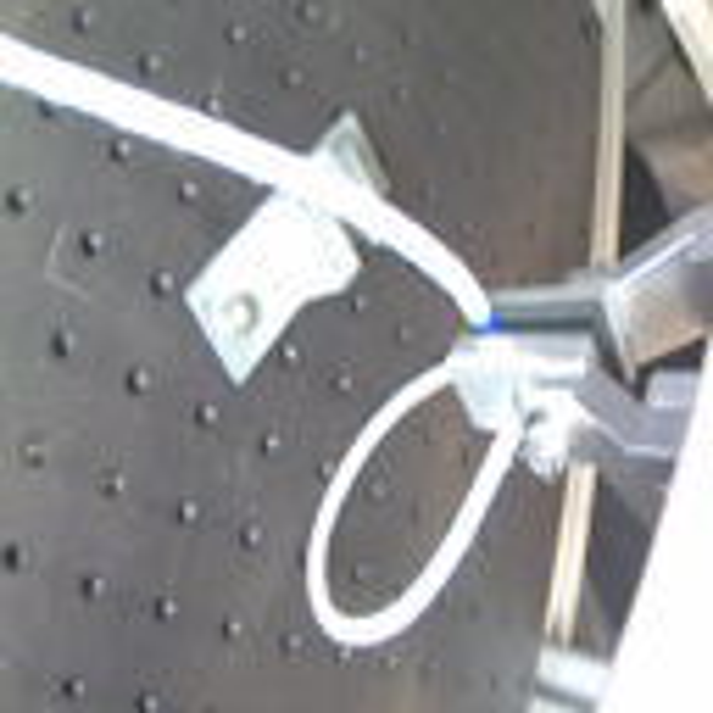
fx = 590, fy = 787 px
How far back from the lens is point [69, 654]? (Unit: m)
0.155 meters
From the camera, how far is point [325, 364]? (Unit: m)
0.213 meters
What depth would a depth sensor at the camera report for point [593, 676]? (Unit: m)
0.283 meters
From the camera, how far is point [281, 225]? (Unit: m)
0.191 meters
